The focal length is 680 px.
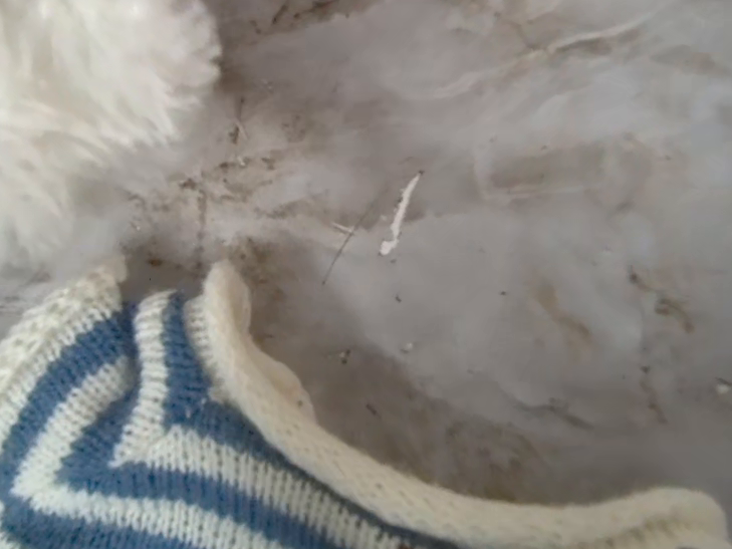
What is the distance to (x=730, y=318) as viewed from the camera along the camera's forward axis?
14.1 cm

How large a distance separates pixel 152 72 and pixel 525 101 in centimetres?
8.8

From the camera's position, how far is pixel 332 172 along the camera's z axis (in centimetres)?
15.7

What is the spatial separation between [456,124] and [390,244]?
3.0 centimetres

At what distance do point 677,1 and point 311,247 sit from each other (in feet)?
0.315

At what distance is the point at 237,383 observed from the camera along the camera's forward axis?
13.2 centimetres

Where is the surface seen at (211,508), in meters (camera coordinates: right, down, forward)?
(-0.031, 0.042, 0.138)

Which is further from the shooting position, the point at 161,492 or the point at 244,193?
the point at 244,193

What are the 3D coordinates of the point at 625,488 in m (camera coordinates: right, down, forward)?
(0.053, 0.040, 0.144)

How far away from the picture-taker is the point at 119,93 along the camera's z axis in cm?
9.2

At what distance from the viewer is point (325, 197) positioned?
157 millimetres

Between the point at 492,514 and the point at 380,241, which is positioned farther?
the point at 380,241

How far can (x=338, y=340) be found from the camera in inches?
6.10

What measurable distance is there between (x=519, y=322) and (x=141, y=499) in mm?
85

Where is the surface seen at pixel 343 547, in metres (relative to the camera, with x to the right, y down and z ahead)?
(-0.004, 0.047, 0.132)

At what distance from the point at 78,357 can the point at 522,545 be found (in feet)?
0.299

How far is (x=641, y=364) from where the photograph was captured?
0.144 meters

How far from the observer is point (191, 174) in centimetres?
16.3

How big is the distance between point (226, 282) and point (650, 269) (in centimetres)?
8.9

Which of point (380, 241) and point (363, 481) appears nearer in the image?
point (363, 481)

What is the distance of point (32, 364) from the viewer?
13.8cm
